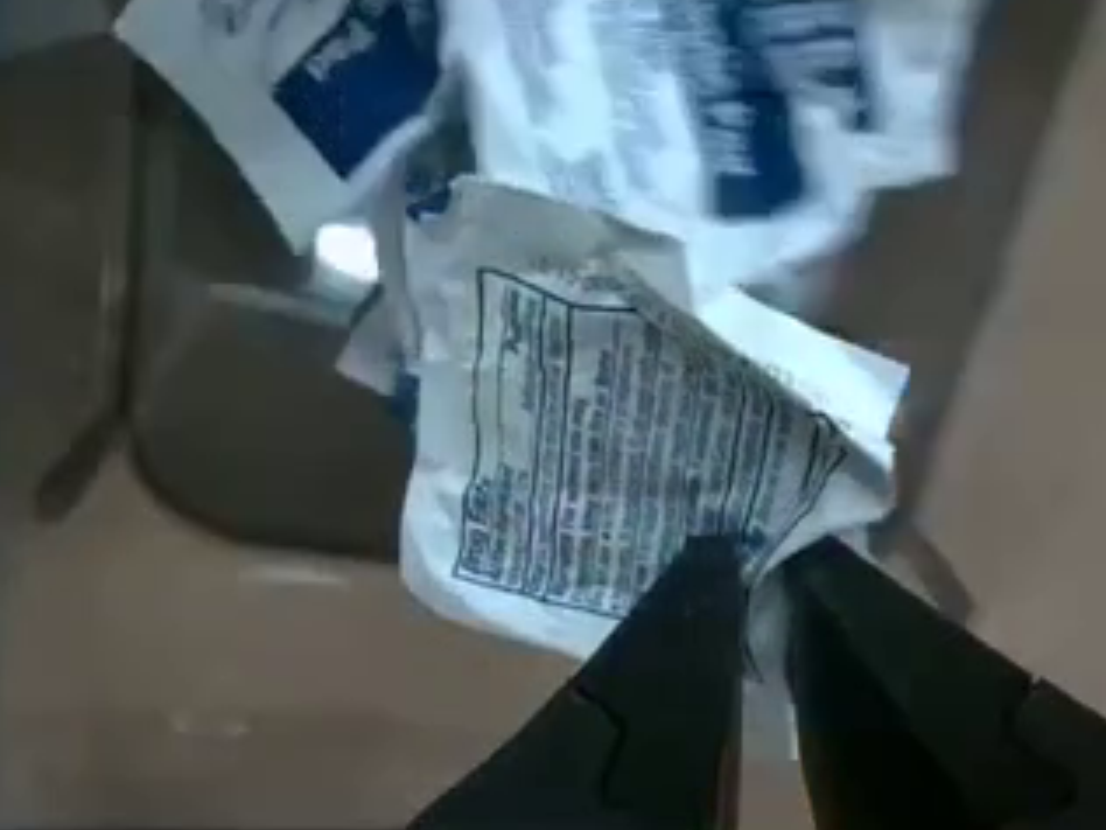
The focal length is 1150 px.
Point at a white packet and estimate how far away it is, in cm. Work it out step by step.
Position in the image: (635, 422)
Endpoints: (420, 387), (875, 517)
Span in pixels = sqrt((875 - 420)**2 + (517 - 387)**2) = 473 px
Actual span ~ 4.5 cm
Depth = focal length * actual span / span in pixels = 1150 * 4.5 / 473 = 10.9 cm
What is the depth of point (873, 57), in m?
0.14
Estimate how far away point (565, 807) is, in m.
0.06
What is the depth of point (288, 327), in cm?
16.0
